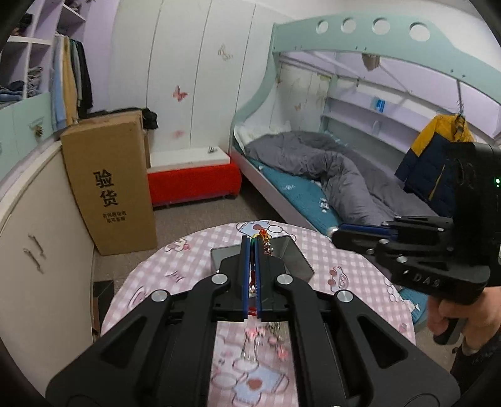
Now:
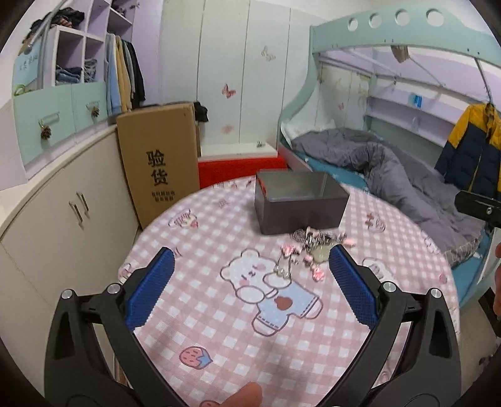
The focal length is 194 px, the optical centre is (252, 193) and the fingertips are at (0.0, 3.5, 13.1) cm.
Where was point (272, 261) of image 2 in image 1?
[238, 346]
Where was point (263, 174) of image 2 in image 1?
[216, 250]
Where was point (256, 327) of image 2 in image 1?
[236, 406]
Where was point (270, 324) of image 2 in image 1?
[247, 402]
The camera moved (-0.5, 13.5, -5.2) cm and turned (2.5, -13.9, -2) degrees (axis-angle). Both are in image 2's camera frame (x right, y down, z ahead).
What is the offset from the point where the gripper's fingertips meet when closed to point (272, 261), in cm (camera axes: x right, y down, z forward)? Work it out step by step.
In image 1: (238, 346)
Lens distortion: too large to triangulate
Depth ≈ 25.6 cm
Right of the camera ≈ 2.8 cm
Down from the camera ≈ 9.4 cm
Offset = (right, down, depth) - fingertips = (2.8, 9.4, 25.6) - (0.0, 3.5, 13.1) = (2.8, 5.9, 12.5) cm
Would closing now pinch that exact spot? no
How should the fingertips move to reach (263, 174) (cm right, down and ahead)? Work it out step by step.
In image 1: (216, 250)
Lens distortion: small
With the camera's turn undone = (216, 250) rotated by (-2.5, 13.9, 2) degrees = (261, 258)
Parallax in y = 258 - 174 = 84 px
Pixels from centre = 258 - 193 = 65 px
Depth = (focal length × move down - pixels from centre × move ahead) / parallax = (194 × 13.5 - 65 × (-5.2)) / 84 = (2619 - (-338)) / 84 = 2957 / 84 = 35.2 cm
Right of the camera = (x - centre x) × depth / focal length = (263 - 252) × 35.2 / 194 = 2.0 cm
Down from the camera = (y - centre y) × depth / focal length = (174 - 193) × 35.2 / 194 = -3.4 cm
Offset = (right, down, depth) - fingertips = (2.0, -3.4, 35.2) - (0.0, 3.5, 13.1) = (2.0, -6.9, 22.1) cm
Would closing now pinch that exact spot? no
